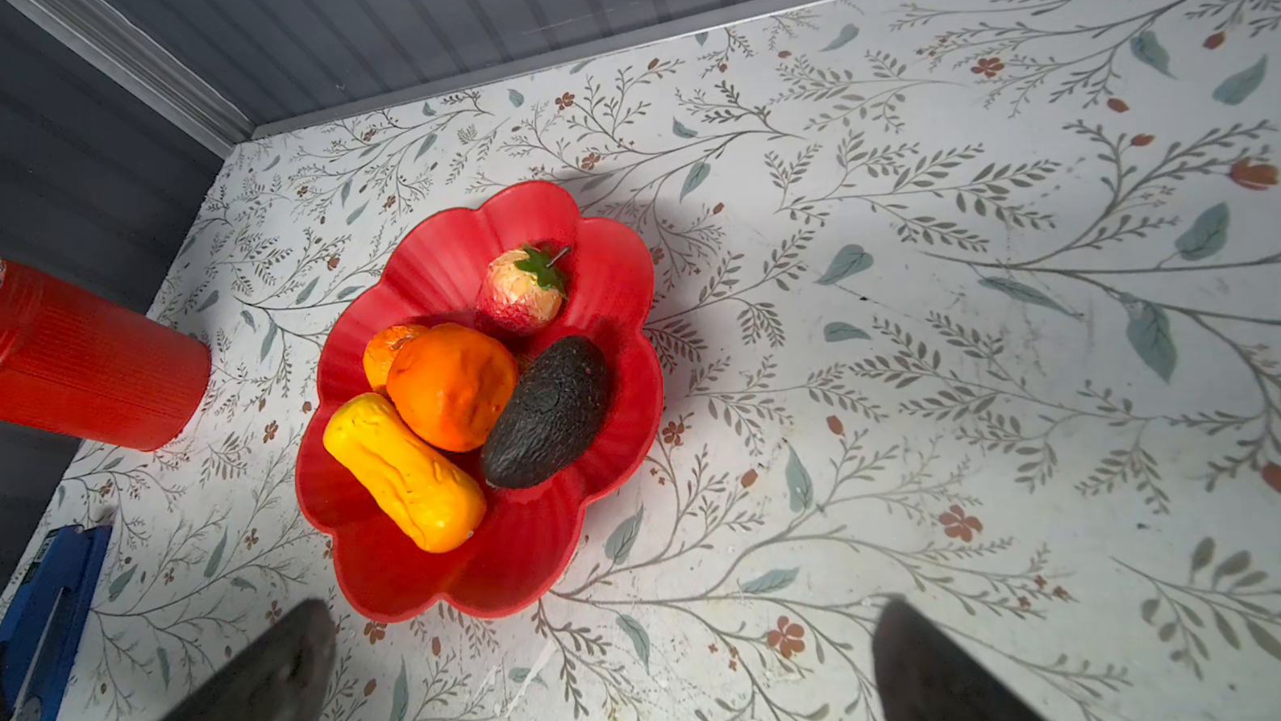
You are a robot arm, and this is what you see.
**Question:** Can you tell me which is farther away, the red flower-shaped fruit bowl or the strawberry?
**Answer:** strawberry

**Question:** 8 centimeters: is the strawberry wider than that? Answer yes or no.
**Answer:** no

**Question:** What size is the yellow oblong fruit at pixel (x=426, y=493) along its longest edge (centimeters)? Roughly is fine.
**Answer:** 11

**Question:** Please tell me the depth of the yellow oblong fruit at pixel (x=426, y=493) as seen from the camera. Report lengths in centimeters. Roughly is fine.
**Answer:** 30

